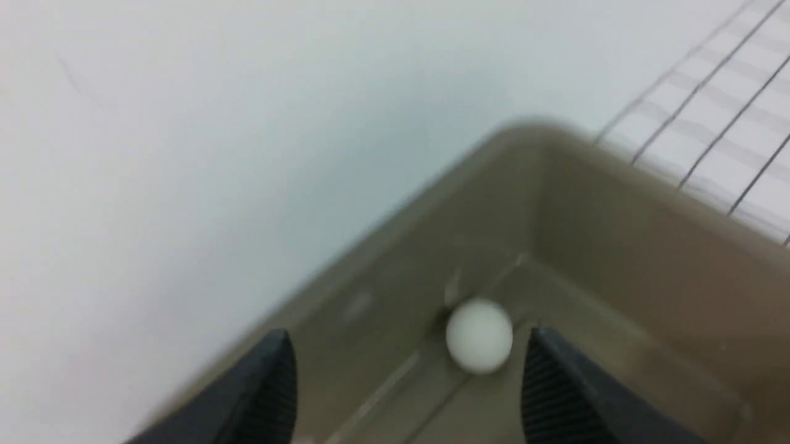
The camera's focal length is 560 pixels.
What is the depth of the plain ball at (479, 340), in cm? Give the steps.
Physical span ≈ 4.5 cm
Edge pixels: (479, 298), (479, 374)
Apparent span = 374 − 298 = 76 px
Depth = focal length × physical span / apparent span = 560 × 4.5 / 76 = 33.2 cm
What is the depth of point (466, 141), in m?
0.313
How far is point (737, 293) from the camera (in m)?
0.290
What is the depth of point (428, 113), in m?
0.273
